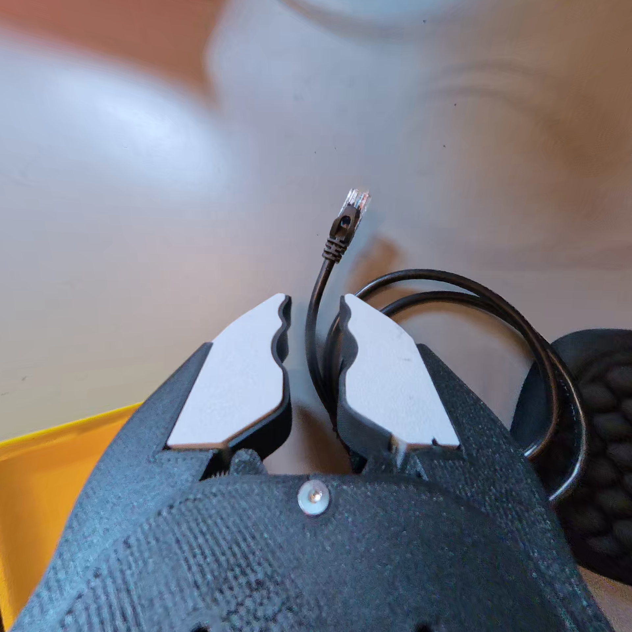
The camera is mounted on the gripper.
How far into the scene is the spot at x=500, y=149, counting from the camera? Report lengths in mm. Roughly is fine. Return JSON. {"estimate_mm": 156}
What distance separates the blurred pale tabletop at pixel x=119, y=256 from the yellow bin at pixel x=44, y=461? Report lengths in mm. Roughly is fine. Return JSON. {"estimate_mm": 132}
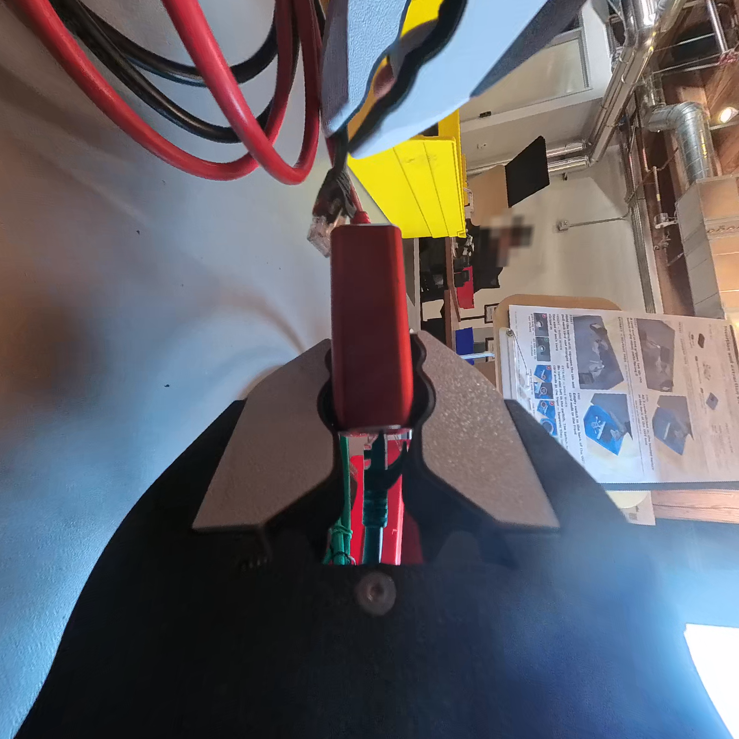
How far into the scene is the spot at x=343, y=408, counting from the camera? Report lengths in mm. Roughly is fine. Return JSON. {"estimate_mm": 89}
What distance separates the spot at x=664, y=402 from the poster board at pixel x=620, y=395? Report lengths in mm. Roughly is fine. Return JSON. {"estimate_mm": 84}
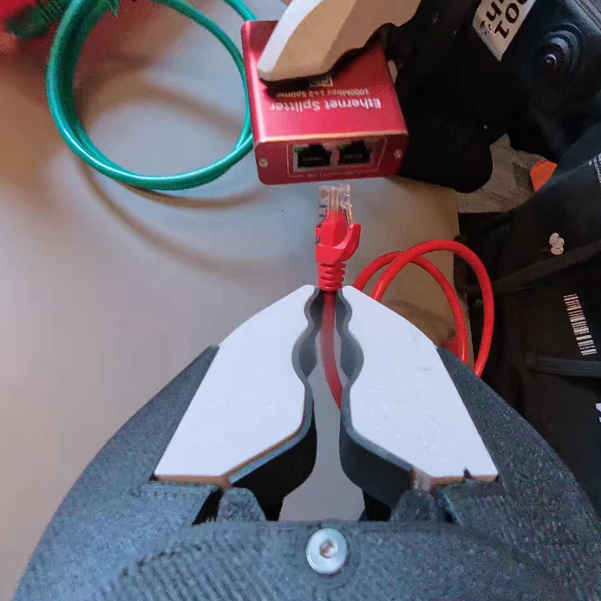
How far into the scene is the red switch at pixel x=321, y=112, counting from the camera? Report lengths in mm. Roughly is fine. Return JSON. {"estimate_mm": 130}
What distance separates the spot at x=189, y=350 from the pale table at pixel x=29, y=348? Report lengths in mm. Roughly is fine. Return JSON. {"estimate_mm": 71}
